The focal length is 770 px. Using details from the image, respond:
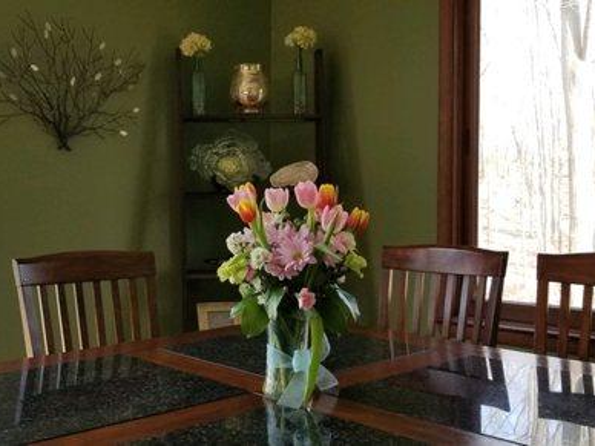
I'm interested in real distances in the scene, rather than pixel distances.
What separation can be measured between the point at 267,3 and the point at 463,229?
4.70 feet

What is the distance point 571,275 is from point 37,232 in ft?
6.18

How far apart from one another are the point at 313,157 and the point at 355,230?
2.07 meters

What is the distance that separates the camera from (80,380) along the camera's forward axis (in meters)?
1.45

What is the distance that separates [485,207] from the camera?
2918mm

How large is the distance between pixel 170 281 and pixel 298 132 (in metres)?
0.87

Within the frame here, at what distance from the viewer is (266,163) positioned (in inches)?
126

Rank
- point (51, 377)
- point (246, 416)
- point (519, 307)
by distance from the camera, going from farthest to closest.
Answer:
point (519, 307)
point (51, 377)
point (246, 416)

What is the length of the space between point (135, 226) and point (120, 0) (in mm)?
901

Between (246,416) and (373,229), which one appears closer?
(246,416)

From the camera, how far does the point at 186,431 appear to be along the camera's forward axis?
3.77 feet

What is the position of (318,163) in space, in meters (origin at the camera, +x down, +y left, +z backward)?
(-0.25, -0.09, -3.23)

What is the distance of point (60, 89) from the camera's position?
286 centimetres

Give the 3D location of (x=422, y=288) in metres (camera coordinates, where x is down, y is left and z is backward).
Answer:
(0.18, -0.34, -2.10)

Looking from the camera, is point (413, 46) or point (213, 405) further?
point (413, 46)

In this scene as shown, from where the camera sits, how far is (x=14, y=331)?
9.11 feet

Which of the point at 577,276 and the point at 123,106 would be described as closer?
the point at 577,276

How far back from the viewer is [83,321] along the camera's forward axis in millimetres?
1870

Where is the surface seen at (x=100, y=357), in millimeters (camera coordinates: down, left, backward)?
(293, 428, -1653)

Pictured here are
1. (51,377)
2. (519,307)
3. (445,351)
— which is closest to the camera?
(51,377)

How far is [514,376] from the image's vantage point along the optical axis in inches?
60.0

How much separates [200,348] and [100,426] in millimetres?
589

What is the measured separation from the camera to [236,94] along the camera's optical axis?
3.17 metres
